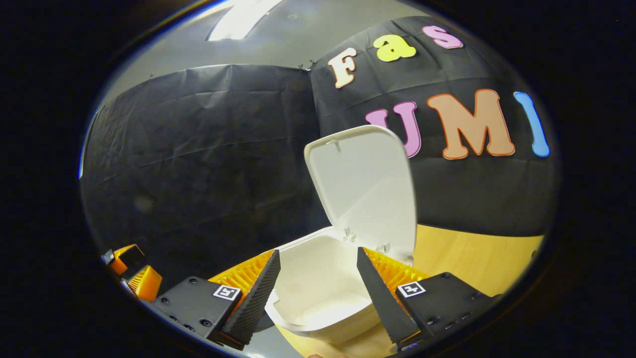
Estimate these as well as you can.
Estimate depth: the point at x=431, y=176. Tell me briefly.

The camera is 611 mm from the point at x=431, y=176.

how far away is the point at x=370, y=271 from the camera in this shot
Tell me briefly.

Estimated at 116 mm.

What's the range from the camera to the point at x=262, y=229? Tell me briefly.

Close to 1247 mm.

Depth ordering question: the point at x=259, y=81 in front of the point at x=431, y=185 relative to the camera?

No

